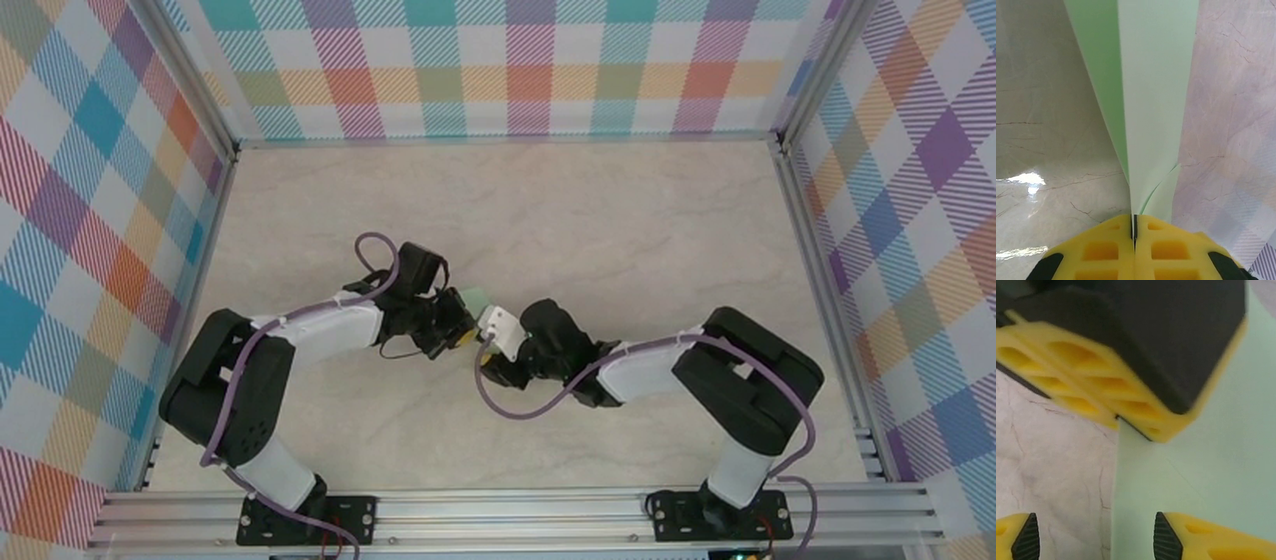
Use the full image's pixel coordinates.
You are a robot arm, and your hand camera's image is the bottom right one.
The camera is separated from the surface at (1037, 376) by 3.2 inches.
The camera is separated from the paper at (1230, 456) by 5.9 inches.
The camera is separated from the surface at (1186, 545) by 2.9 inches.
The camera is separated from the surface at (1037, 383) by 3.3 inches.
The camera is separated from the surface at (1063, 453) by 5.4 inches.
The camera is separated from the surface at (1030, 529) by 3.3 inches.
